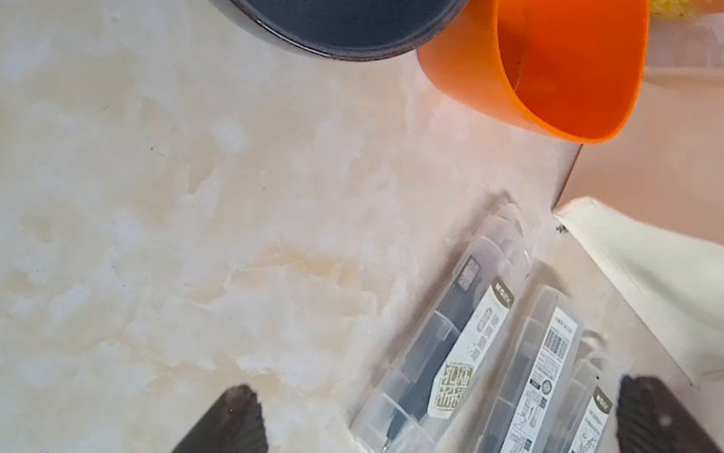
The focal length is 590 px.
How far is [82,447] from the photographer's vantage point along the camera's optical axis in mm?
248

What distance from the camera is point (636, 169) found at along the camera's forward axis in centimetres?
33.3

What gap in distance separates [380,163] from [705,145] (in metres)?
0.183

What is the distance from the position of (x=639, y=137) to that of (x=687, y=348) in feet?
0.616

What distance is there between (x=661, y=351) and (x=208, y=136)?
377mm

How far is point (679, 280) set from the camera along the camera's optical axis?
0.359 meters

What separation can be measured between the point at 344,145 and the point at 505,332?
0.474 ft

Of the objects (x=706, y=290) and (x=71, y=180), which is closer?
(x=71, y=180)

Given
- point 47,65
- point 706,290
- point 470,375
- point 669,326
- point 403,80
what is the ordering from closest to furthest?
point 47,65
point 403,80
point 470,375
point 706,290
point 669,326

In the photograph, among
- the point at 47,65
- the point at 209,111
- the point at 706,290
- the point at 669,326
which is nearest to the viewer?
the point at 47,65

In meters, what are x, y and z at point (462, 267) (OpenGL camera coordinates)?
(0.056, -0.019, -0.322)

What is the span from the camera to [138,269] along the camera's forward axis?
0.246 m

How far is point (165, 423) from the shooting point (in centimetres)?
26.2

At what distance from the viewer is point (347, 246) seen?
0.959 ft

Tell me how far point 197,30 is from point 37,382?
13.1cm

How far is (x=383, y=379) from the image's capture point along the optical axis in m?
0.310

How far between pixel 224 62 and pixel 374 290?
0.127 meters

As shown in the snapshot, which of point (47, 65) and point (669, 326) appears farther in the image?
point (669, 326)

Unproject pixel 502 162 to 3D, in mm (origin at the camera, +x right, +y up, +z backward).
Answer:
(84, 36, -339)

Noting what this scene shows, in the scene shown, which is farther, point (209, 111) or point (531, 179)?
point (531, 179)

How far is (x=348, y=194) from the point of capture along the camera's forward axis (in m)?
0.288

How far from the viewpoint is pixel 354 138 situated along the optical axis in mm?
285

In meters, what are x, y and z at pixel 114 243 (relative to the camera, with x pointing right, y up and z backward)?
(-0.091, -0.003, -0.240)
